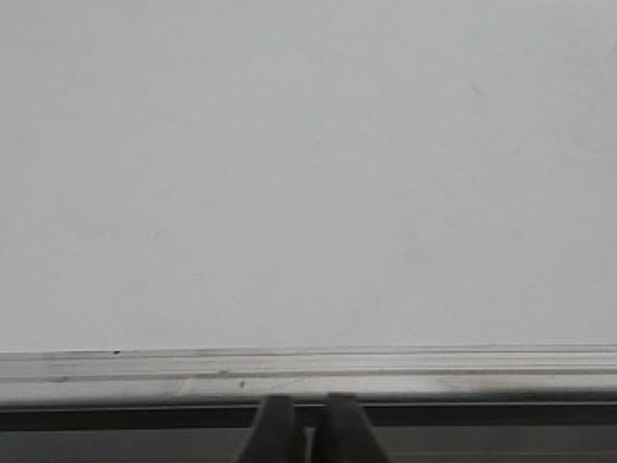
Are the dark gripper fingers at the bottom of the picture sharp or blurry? Blurry
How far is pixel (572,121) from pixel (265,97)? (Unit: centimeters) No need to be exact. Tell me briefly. Somewhere around 12 cm.
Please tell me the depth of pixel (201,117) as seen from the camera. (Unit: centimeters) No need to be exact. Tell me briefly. 33 cm from the camera.
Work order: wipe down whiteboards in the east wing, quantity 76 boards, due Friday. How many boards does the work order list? 76 boards
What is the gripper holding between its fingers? Nothing visible
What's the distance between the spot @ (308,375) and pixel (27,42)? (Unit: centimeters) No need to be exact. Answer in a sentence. I get 18 cm.
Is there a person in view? No, there is no person in view.
